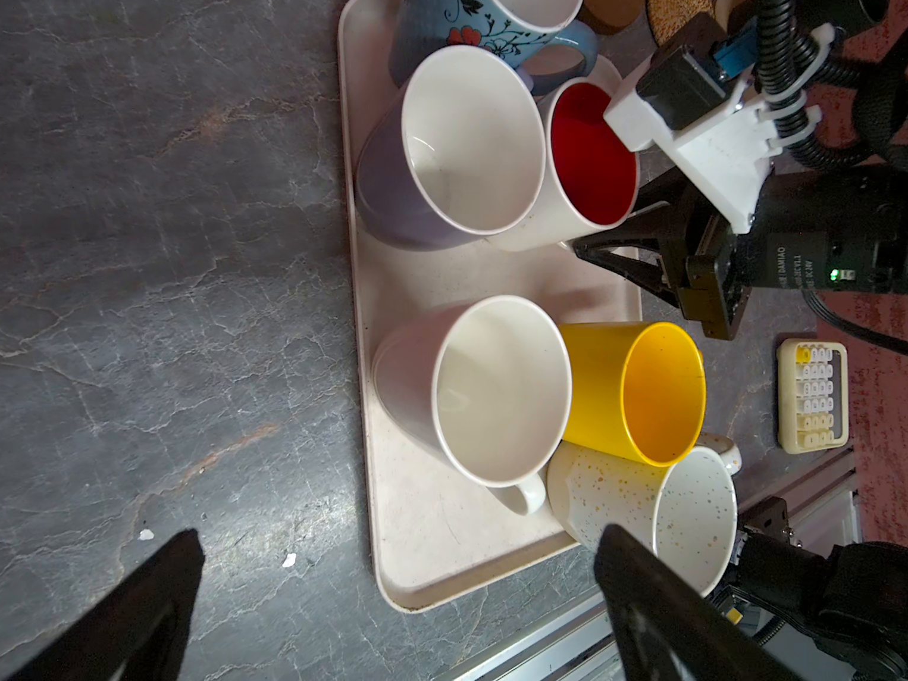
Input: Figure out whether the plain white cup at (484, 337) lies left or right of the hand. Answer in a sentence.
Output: To line up with the plain white cup at (484, 337), the gripper must shift right.
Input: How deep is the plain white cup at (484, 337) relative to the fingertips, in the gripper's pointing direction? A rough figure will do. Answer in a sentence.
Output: The gripper's remaining advance to be level with the plain white cup at (484, 337) is 14 cm.
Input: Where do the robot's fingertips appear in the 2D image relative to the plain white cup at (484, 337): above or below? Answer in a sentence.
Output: The robot's fingertips appear below the plain white cup at (484, 337) in the 2D image.
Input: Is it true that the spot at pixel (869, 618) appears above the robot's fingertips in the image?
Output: No.
